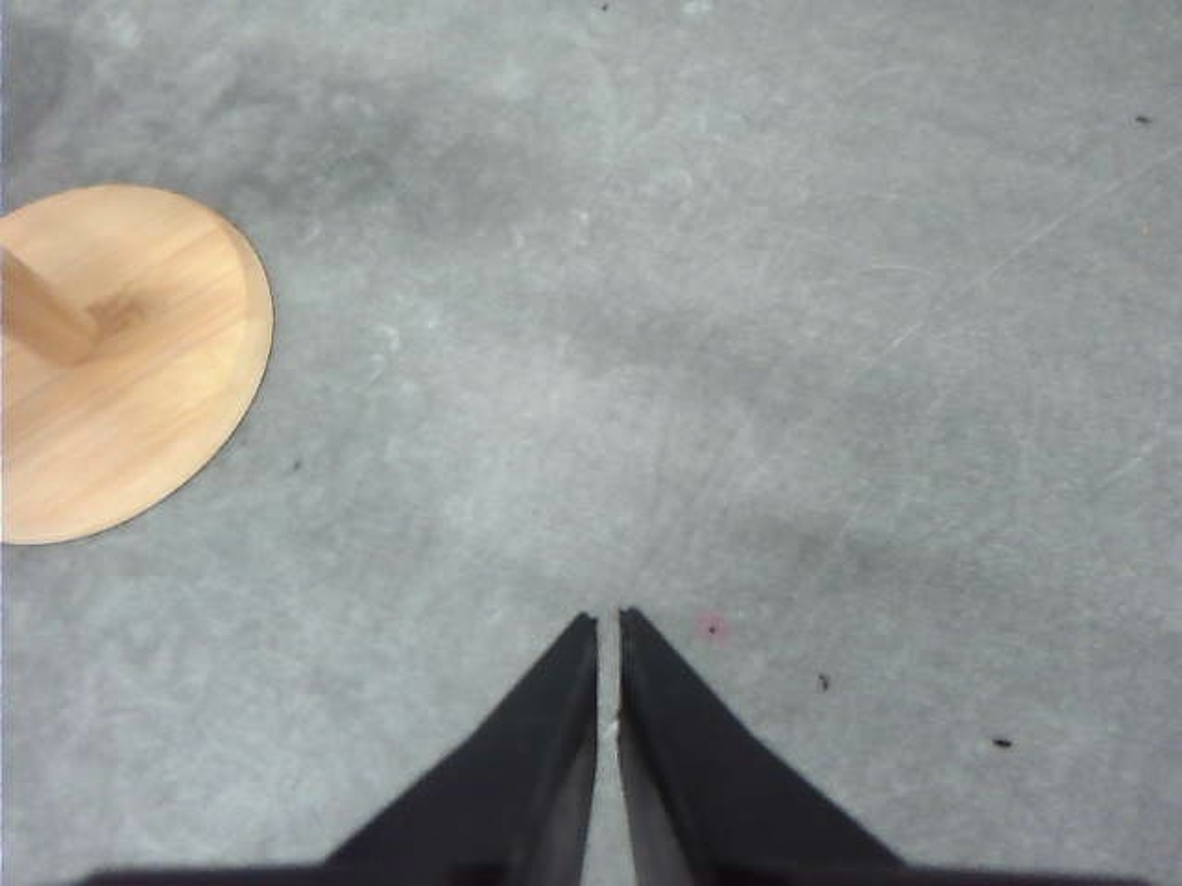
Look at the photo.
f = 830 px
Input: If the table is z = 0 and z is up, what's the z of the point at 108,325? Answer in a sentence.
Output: Its height is 0.017 m.
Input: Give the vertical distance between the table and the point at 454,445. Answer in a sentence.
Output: It's 0.000 m up.
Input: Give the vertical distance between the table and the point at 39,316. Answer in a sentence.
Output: Its height is 0.038 m.
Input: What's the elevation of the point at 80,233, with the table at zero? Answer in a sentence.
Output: Its height is 0.016 m.
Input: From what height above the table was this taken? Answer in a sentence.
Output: It's 0.274 m up.
